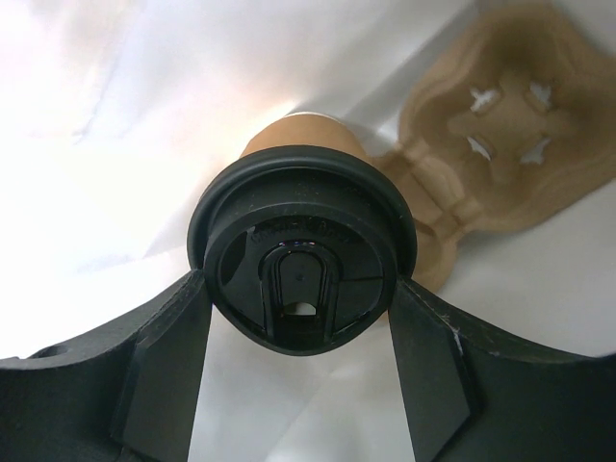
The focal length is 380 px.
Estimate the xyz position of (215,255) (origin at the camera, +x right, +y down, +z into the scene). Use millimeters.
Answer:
(-32, 8, 130)

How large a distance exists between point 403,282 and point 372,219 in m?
0.023

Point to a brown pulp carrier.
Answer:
[500, 135]

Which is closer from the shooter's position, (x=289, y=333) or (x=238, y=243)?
(x=238, y=243)

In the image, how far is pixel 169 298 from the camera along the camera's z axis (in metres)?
0.107

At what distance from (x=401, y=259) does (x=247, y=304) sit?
0.062 metres

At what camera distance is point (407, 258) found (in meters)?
0.146

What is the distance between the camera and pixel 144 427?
80mm

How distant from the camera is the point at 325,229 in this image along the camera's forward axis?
0.421 feet

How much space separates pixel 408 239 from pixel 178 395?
0.303ft

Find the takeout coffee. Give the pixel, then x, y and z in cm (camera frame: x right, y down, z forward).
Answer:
(301, 245), at (-0.2, 0.4, 13.0)

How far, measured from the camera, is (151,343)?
8.3 centimetres

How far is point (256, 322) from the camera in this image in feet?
0.498

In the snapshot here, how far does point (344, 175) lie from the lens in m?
0.127

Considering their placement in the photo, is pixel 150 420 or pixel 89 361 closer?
pixel 89 361

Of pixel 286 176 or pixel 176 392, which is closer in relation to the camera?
pixel 176 392

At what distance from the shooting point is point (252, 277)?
139mm

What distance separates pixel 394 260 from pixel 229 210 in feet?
0.195

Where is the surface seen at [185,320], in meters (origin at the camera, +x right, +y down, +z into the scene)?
(-0.035, 0.025, 0.106)
